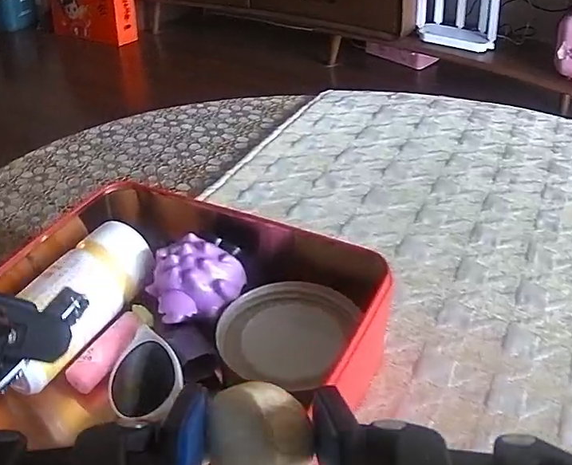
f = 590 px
**Question:** i need the depth for the spot at (x=461, y=317)
**Answer:** 0.344 meters

**Question:** How much larger is the depth of the spot at (x=513, y=392) than that of the spot at (x=349, y=433)?
**Answer:** 0.193 meters

**Question:** Between the spot at (x=448, y=404) and the spot at (x=513, y=392), what's the distance?
**Answer:** 0.039 meters

